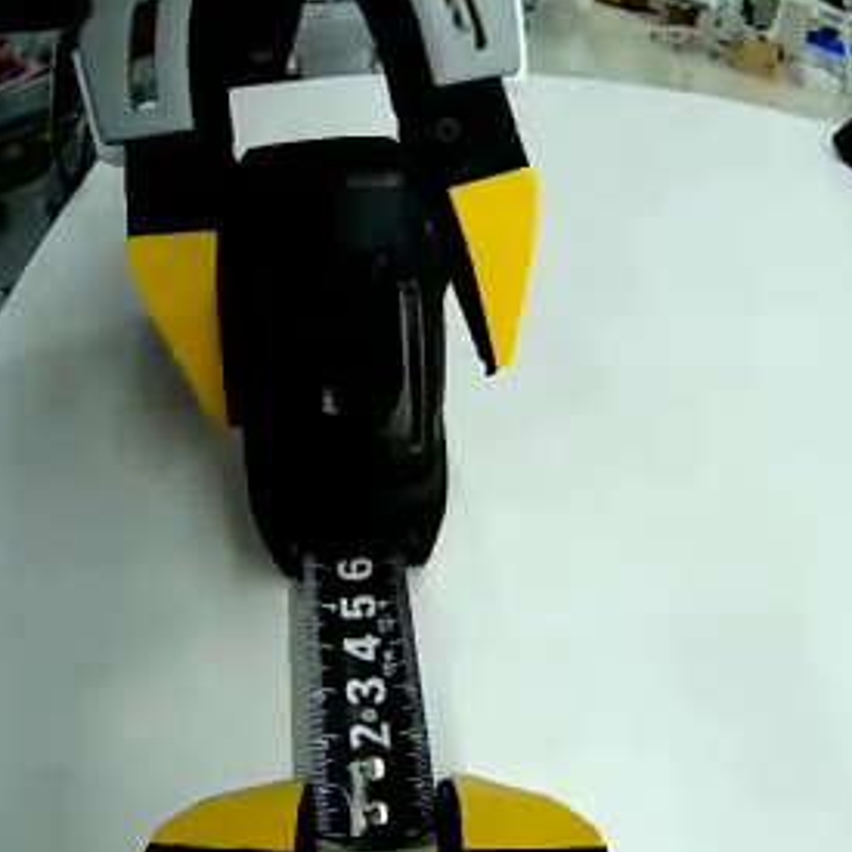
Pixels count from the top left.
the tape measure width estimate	2 cm
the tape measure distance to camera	13 cm
